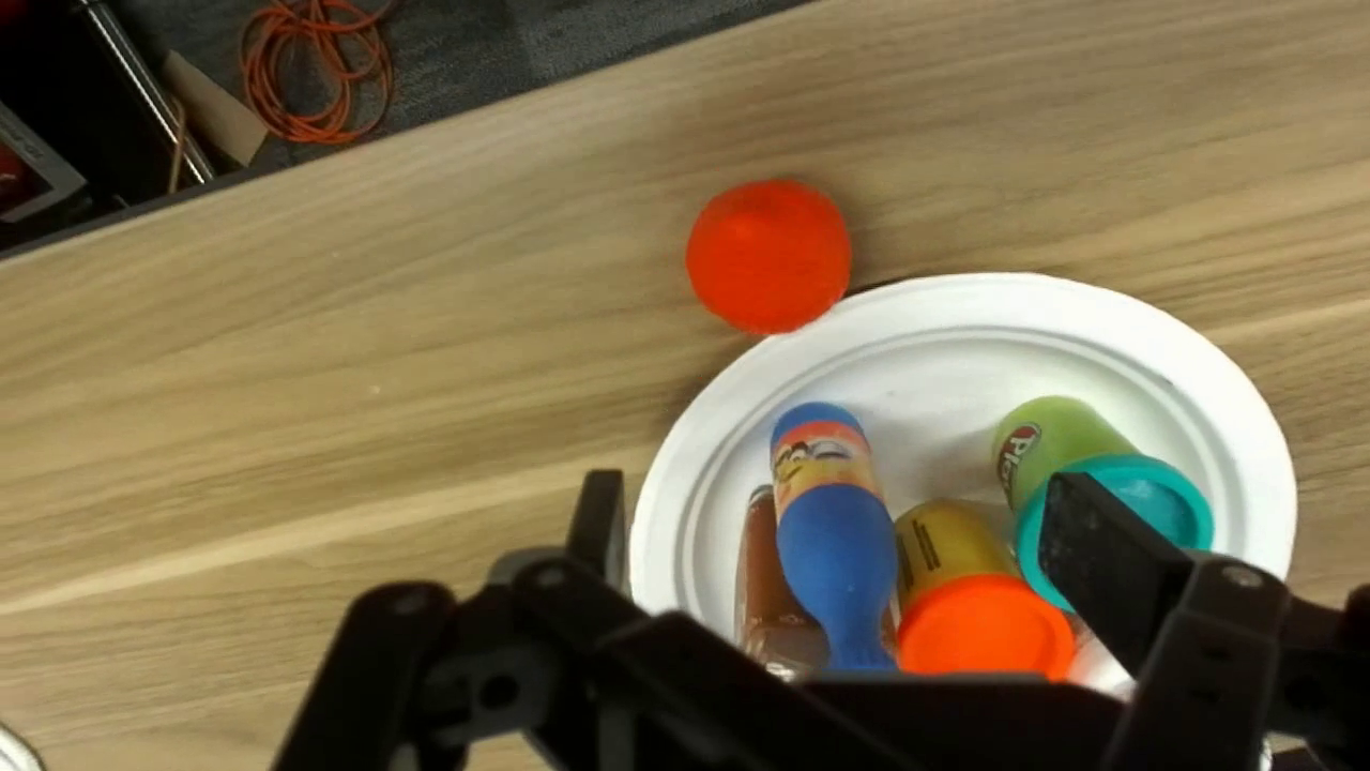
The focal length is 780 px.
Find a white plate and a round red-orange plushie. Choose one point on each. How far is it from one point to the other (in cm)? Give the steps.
White plate: pixel (939, 349), depth ≈ 25.2 cm
Round red-orange plushie: pixel (767, 253), depth ≈ 20.1 cm
Offset across the image ≈ 6.4 cm
Depth offset = 25.2 - 20.1 = 5.1 cm
Straight-line distance = sqrt(offset across the image^2 + depth offset^2) = sqrt(6.4^2 + 5.1^2) = 8.2 cm
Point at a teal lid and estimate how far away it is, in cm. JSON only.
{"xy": [1139, 478], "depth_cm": 20.9}
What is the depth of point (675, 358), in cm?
26.3
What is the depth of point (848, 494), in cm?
21.7
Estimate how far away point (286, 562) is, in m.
0.310
